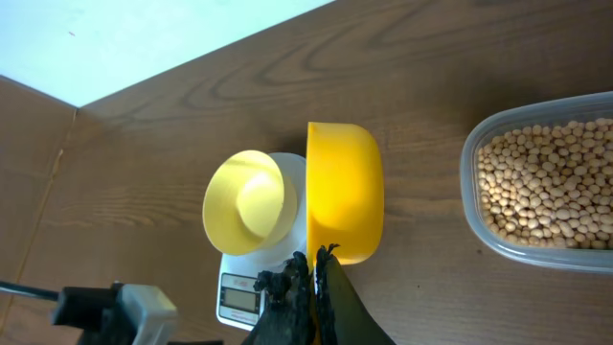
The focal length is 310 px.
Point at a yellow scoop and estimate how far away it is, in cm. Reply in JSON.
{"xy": [343, 157], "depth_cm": 11.4}
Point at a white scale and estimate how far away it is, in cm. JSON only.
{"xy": [241, 302], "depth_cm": 38.4}
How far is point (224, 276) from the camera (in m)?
0.406
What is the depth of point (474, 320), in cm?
27.3
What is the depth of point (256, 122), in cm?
49.5
